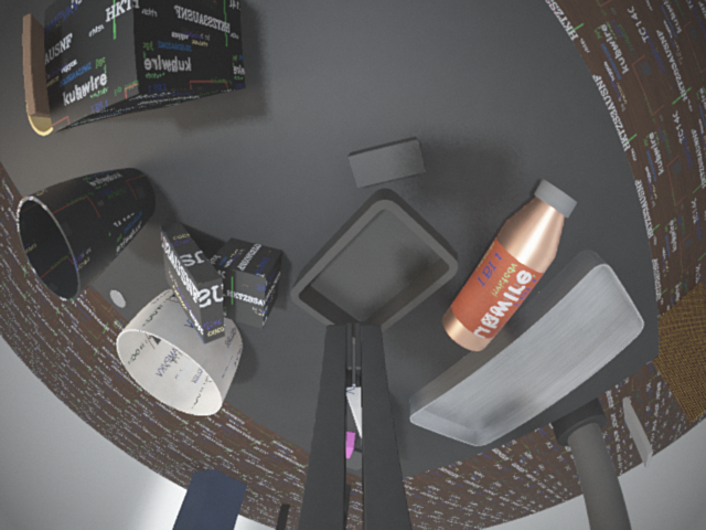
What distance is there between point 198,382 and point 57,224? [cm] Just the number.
25

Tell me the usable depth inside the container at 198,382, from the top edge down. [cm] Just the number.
7

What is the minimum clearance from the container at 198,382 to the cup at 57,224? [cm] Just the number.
6

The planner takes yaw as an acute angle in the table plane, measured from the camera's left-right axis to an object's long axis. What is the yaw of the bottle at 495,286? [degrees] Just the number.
68

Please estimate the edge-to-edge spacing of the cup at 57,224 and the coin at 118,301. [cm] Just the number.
11

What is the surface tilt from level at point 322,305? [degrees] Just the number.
90

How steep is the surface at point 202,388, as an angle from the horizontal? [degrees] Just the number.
87

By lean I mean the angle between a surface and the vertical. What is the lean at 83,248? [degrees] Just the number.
2

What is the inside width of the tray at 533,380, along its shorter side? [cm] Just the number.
14

